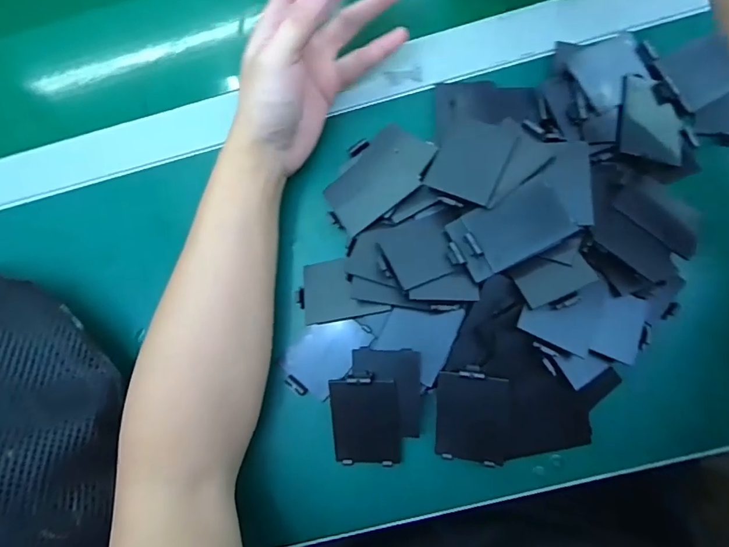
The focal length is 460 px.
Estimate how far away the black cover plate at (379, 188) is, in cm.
33.2
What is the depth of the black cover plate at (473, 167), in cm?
31.9
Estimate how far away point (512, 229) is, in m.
0.297
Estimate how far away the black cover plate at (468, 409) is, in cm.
30.5
